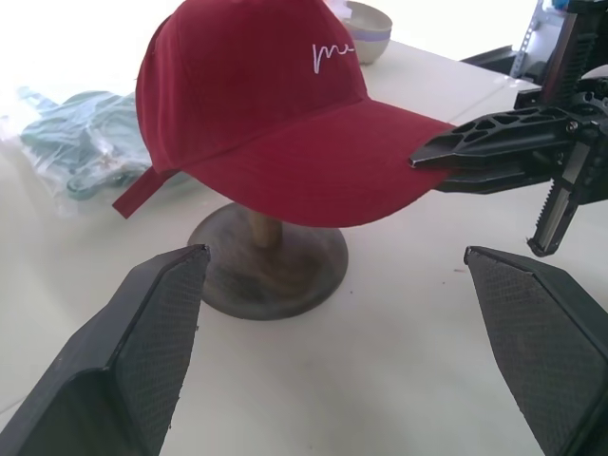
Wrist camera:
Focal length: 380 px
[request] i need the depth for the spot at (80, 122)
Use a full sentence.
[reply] The camera sees the spot at (80, 122) at a depth of 15.6 in.
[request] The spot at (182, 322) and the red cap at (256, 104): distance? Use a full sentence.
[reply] The real-world distance between the spot at (182, 322) and the red cap at (256, 104) is approximately 6.1 in.
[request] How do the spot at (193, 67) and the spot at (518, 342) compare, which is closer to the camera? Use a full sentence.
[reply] Checking the spot at (193, 67) against the spot at (518, 342), the one with less depth is the spot at (518, 342).
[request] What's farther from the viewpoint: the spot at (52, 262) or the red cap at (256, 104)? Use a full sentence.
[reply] Comparing how far the spot at (52, 262) and the red cap at (256, 104) are from the camera, the farther is the spot at (52, 262).
